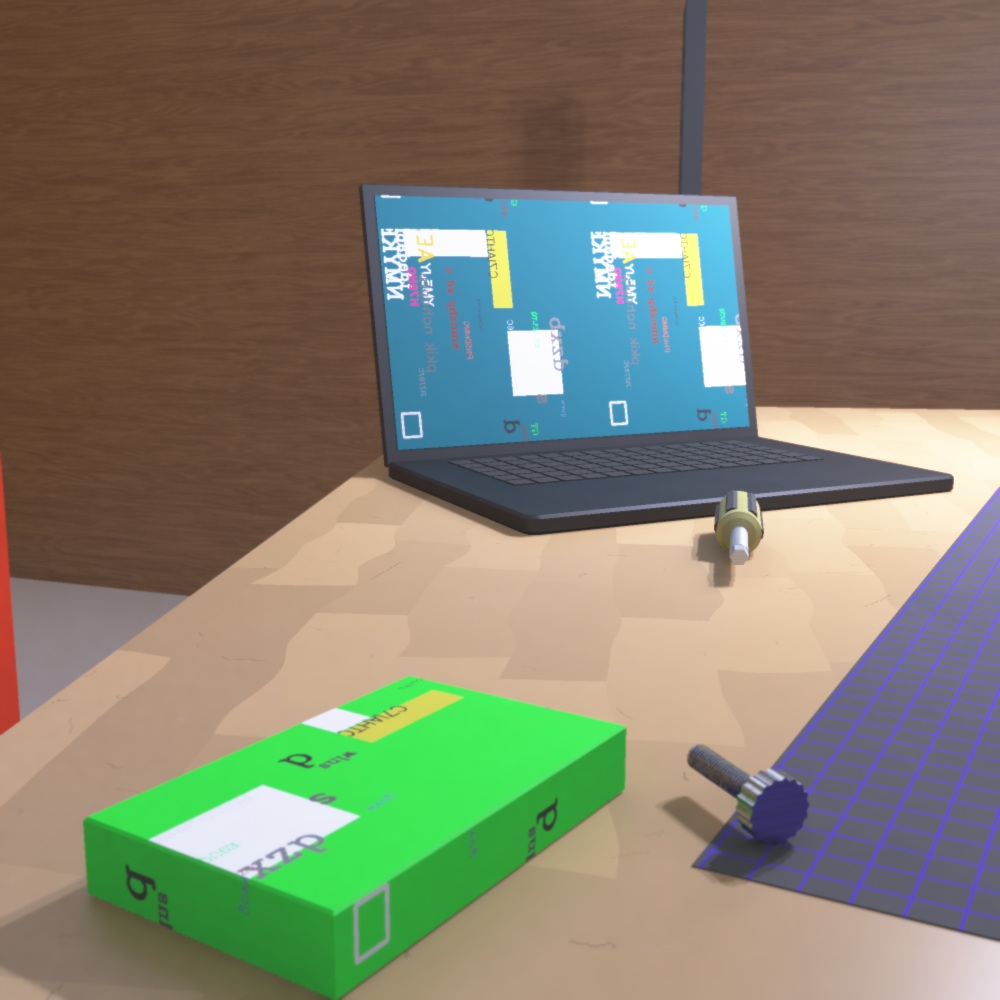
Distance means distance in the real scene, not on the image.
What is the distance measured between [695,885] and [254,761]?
0.12m

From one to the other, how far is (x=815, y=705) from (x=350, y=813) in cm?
20.3

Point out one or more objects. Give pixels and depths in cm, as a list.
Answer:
- bolt (758, 796): 32.6 cm
- laptop (580, 361): 98.8 cm

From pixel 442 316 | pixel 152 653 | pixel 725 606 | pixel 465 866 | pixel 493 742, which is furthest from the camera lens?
pixel 442 316

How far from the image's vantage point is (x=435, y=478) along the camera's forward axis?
0.84 metres

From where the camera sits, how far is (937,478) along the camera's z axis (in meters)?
0.85

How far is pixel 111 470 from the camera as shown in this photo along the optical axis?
363.5cm

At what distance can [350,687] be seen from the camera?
0.46 metres

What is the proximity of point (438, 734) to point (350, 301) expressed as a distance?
300.6 cm

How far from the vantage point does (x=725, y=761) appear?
354 millimetres

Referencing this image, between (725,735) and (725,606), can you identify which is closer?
(725,735)

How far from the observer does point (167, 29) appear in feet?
10.89

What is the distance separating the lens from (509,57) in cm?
301.6

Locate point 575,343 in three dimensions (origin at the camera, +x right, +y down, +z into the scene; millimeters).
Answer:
(61, -126, 987)

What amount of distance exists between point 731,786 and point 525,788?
64mm

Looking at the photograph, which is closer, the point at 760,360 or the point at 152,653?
the point at 152,653

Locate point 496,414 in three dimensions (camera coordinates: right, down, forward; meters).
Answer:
(-0.003, -0.067, 0.953)

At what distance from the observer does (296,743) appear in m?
0.35
